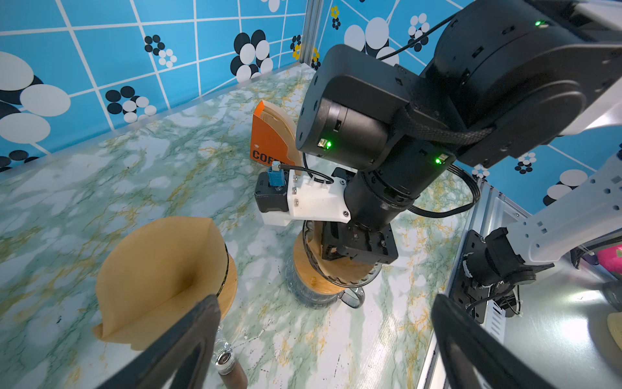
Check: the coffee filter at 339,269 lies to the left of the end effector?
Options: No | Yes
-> No
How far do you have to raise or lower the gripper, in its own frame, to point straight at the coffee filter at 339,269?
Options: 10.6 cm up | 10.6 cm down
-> 10.6 cm down
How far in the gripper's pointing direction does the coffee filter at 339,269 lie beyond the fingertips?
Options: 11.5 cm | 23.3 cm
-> 11.5 cm
